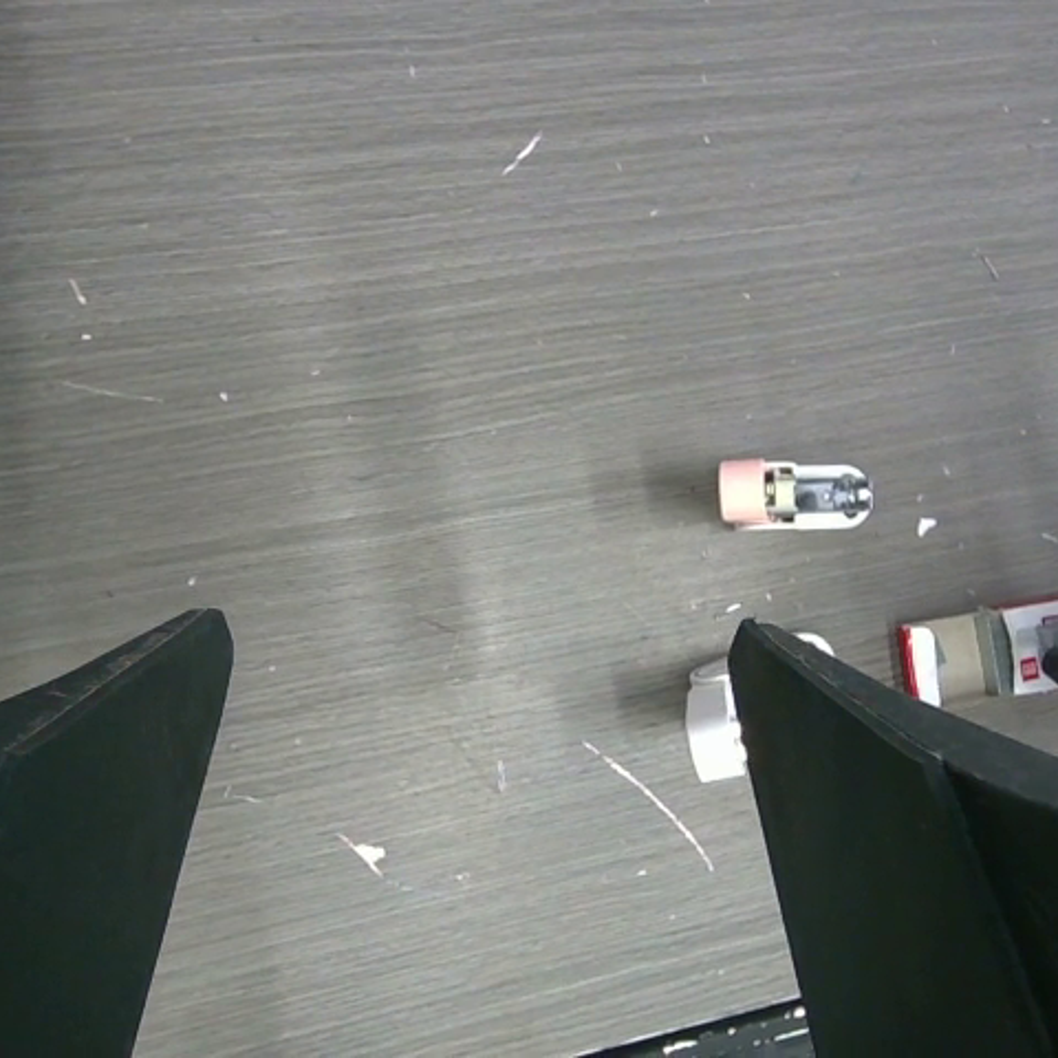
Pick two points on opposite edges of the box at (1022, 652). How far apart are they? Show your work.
True size: about 3.9 cm
Endpoints: (1014, 605), (1029, 692)
Apparent size = sqrt((1029 - 1014)^2 + (692 - 605)^2) = 88 px
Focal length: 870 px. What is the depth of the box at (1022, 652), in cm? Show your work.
Depth = focal length * true size / apparent size = 870 * 3.9 / 88 = 38.6 cm
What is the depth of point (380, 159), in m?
0.351
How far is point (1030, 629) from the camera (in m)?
0.381
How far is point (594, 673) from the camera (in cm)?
35.8
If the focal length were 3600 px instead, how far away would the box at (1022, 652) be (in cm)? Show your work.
Depth = focal length * true size / apparent size = 3600 * 3.9 / 88 = 159.5 cm
